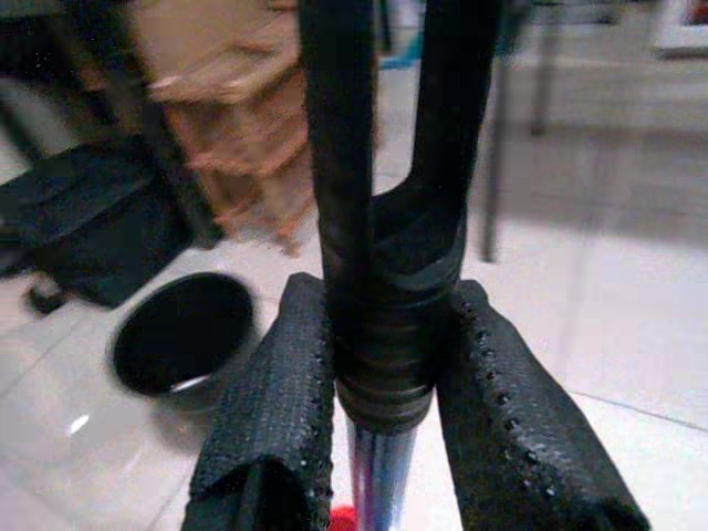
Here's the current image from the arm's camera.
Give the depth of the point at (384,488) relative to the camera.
0.12 m

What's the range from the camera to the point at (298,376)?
0.06 m

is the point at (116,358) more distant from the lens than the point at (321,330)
Yes

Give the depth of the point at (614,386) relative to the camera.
0.78 m

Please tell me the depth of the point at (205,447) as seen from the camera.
0.06 m

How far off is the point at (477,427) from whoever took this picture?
0.07 m

